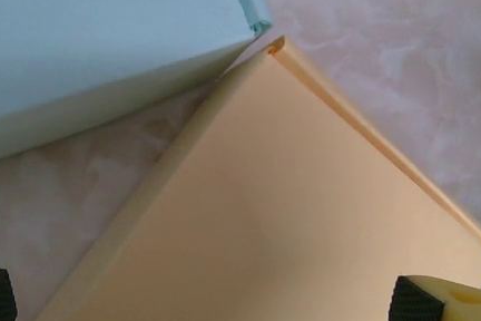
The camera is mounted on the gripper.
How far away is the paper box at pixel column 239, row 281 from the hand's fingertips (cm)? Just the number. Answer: 2.4
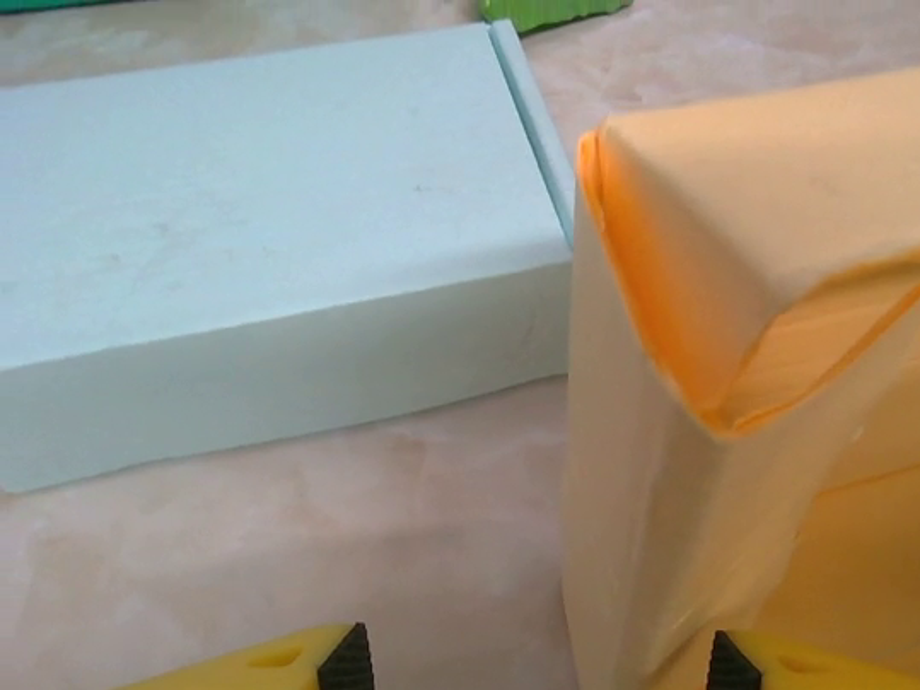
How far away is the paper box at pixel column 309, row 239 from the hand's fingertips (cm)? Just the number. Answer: 10.7
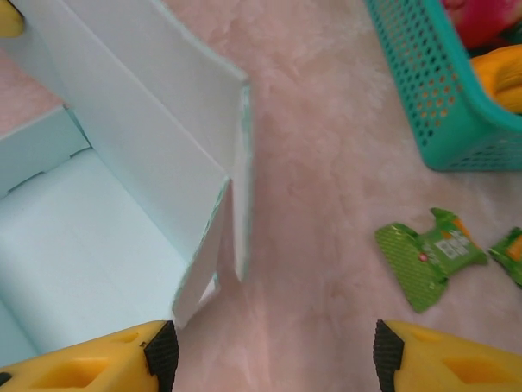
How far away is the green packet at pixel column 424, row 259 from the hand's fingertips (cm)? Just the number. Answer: 20.2
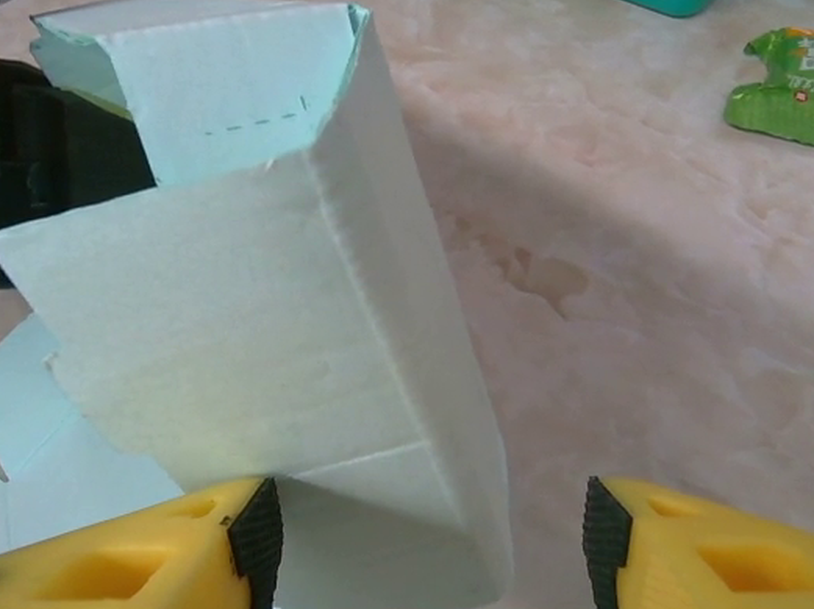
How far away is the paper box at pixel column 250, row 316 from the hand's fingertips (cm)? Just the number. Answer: 4.2
